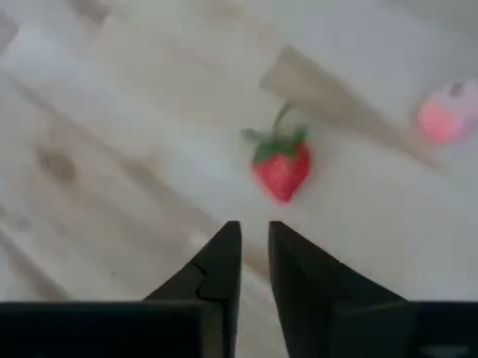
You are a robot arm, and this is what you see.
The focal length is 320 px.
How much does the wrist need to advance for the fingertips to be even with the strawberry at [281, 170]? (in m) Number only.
0.071

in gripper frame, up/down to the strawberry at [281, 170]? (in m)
0.001 up

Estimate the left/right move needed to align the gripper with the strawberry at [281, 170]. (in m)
0.017 to the right

